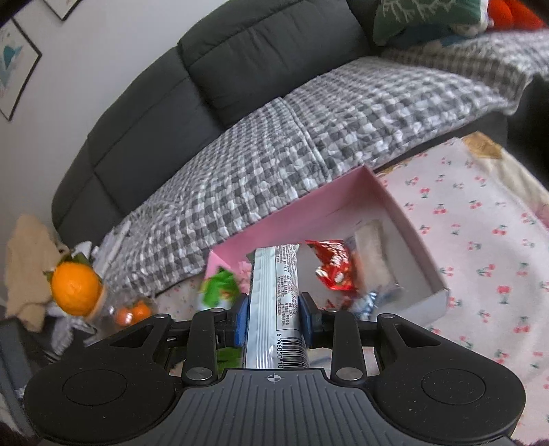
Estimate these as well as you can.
From this vantage point, how far off is the spot at 451,264?
A) 19.9 centimeters
B) 43.7 centimeters
C) 96.0 centimeters
D) 9.0 centimeters
-> A)
Distance from camera: which is greater, the spot at 463,314 or the spot at 278,226?
A) the spot at 278,226
B) the spot at 463,314
-> A)
which one closer to camera, the spot at 158,354 or the spot at 302,73?
A) the spot at 158,354
B) the spot at 302,73
-> A)
Work out how far the spot at 240,190 is from the camera's viewpoint.
A) 19.2 centimeters
B) 39.8 centimeters
-> B)
What is the distance between the camera and the spot at 211,49?
A) 135.8 centimeters
B) 66.1 centimeters
-> B)
How far do you reckon the spot at 302,73 is from the spot at 463,314?
A) 23.6 centimeters
B) 126.3 centimeters
C) 41.3 centimeters
D) 72.2 centimeters
-> D)
